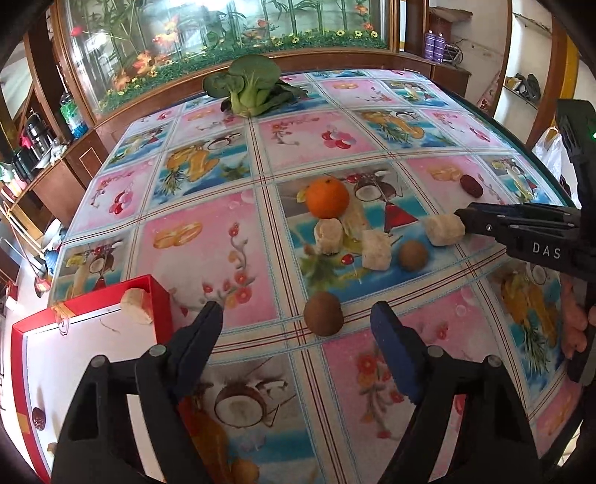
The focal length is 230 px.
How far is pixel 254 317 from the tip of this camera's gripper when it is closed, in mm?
32

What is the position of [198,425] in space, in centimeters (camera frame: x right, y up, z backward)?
(-6.1, -11.4, -10.1)

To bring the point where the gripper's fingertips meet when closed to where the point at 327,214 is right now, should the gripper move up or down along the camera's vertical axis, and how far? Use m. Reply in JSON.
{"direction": "up", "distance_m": 0.058}

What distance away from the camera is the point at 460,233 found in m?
0.143

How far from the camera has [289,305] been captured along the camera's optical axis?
14.7 cm

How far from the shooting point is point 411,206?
0.185 m

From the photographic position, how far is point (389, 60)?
93.7 centimetres

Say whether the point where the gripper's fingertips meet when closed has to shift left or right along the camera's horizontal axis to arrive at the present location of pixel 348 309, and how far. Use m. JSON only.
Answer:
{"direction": "right", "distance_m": 0.034}

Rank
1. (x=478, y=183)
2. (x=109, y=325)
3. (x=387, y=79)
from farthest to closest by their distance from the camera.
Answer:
(x=387, y=79)
(x=478, y=183)
(x=109, y=325)

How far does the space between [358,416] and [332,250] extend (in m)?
0.113

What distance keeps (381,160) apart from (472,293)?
0.163 m

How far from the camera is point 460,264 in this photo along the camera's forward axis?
0.487 feet

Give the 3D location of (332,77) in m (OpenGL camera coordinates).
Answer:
(0.079, 0.360, -0.393)

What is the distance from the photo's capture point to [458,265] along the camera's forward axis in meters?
0.148

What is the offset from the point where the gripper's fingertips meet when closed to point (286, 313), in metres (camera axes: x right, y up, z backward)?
(-0.006, -0.009, -0.013)

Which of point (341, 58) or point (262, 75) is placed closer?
point (262, 75)

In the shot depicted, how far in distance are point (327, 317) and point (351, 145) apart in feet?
0.670

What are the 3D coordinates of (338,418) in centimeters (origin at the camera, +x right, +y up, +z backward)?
(2.4, -9.9, -10.2)

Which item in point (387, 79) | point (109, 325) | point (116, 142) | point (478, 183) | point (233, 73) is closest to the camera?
point (109, 325)

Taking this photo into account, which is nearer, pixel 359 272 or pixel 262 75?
pixel 359 272

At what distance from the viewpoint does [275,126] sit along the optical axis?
285mm

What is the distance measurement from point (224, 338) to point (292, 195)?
13.3 cm

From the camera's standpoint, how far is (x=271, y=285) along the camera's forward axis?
0.156 m

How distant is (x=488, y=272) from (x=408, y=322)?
0.303ft

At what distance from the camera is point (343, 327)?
135 mm

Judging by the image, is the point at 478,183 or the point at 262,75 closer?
the point at 478,183
